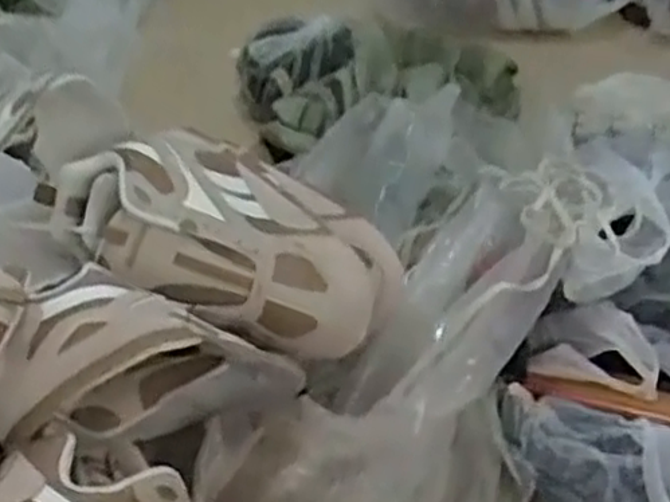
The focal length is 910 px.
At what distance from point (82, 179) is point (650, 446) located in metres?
0.51

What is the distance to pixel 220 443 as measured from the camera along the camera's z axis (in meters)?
0.74

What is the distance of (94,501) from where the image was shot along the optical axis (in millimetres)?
555

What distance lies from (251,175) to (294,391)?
0.599 feet

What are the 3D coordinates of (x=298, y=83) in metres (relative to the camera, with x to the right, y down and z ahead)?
(-0.054, -0.249, 1.357)

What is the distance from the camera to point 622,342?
0.80 meters

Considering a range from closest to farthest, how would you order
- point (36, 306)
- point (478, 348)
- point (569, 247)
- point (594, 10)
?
point (36, 306), point (478, 348), point (569, 247), point (594, 10)

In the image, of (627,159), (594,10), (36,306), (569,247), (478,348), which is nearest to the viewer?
(36,306)

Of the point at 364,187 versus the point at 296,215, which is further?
the point at 364,187

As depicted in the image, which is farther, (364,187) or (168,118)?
(168,118)

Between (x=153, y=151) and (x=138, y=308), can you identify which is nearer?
(x=138, y=308)

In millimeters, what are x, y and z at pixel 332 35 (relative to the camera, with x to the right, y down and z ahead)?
(-4, -305, 1287)

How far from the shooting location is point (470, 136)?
3.335 feet

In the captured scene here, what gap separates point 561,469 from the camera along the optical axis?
75.6 cm

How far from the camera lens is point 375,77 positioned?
1.23 m

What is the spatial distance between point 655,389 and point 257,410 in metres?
0.35

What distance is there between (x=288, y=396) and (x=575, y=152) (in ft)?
1.34

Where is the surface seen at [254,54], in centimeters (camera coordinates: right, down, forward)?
(-11.6, -28.5, 132.3)

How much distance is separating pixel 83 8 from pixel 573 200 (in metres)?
1.04

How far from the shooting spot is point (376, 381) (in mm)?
761

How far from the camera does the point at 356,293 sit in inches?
28.78

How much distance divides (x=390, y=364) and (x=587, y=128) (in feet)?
1.67

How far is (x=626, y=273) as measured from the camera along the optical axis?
81.9 cm
